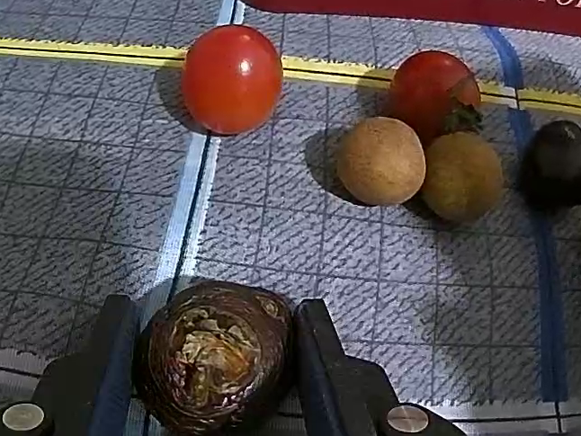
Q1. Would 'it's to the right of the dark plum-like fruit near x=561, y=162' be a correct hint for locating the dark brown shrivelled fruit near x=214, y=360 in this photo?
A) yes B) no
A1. B

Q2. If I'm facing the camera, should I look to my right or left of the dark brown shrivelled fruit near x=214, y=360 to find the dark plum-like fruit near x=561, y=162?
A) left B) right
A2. A

